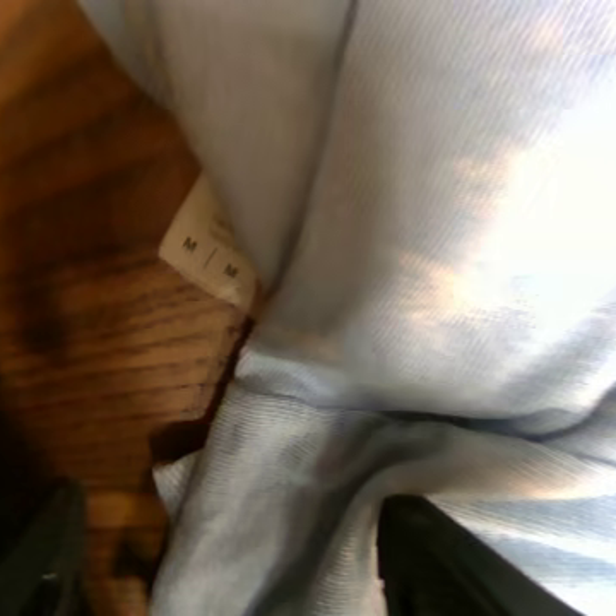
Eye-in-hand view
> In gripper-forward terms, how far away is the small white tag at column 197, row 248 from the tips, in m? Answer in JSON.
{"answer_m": 0.027}
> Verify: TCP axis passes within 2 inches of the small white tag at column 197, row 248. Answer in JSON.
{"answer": true}
